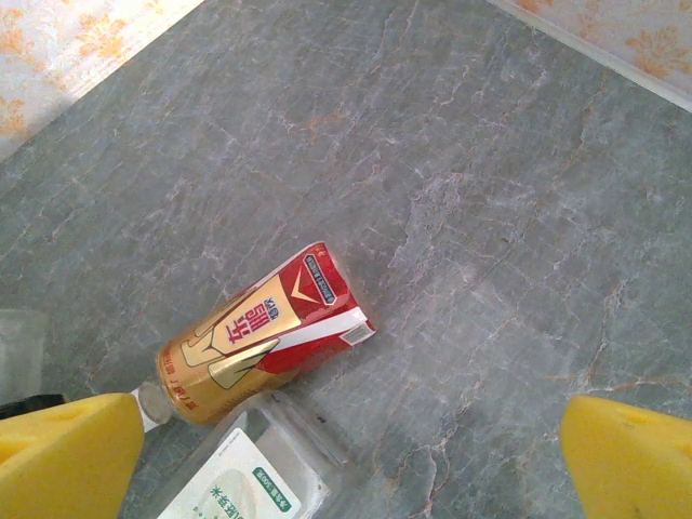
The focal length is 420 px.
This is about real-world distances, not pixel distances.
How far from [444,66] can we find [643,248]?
22.6 cm

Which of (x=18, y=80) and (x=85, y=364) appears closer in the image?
(x=85, y=364)

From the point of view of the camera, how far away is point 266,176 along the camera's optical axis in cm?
38.8

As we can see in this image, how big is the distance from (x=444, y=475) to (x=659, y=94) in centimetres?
32.7

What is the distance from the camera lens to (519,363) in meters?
0.281

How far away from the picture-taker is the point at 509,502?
9.98 inches

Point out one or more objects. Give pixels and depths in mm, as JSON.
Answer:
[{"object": "red-and-gold labelled bottle", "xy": [261, 335], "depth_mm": 262}, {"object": "white-labelled bottle", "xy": [242, 481], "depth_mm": 245}]

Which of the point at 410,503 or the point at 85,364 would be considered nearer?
the point at 410,503

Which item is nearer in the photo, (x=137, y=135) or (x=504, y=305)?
(x=504, y=305)

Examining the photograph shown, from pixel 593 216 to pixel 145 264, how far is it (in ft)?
1.229

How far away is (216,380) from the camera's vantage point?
0.863 feet

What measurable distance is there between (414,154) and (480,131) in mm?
57

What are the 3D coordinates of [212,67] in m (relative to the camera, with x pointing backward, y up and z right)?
(-0.463, 0.208, -0.152)

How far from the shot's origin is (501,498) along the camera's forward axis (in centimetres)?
25.5

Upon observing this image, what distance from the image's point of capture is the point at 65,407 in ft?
0.268

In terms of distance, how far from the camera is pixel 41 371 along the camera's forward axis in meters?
0.369

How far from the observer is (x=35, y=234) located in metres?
0.434

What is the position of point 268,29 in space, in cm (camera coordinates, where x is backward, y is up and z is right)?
(-46.3, 25.0, -9.0)
